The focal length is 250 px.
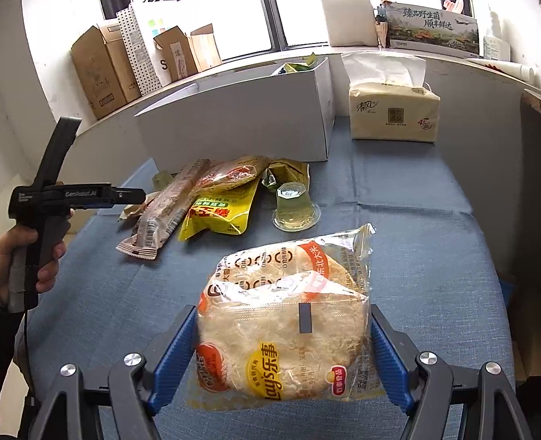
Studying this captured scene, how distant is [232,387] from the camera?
82mm

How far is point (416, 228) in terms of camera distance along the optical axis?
0.194m

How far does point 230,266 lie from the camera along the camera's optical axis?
4.71 inches

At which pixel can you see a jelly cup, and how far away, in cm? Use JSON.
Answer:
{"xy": [294, 206], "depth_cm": 22.0}

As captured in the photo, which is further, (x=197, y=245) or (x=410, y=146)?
(x=410, y=146)

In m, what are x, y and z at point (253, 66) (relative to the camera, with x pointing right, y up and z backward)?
(-0.036, 0.309, -0.429)

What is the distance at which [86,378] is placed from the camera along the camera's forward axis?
2.06 inches

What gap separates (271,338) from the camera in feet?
0.295

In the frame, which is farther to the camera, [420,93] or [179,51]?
[179,51]

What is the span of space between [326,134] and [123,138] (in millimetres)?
618

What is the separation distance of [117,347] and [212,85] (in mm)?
504

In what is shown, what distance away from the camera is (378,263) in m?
0.178

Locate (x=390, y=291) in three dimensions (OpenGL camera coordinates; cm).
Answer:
(8.6, -5.0, -15.7)

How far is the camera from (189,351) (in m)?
0.090

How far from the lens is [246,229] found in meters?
0.244

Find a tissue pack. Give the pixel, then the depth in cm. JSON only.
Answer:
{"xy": [393, 110], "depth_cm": 29.4}

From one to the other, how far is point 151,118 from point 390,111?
35.2cm

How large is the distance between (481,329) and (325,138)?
264 millimetres

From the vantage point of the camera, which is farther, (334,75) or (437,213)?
(334,75)
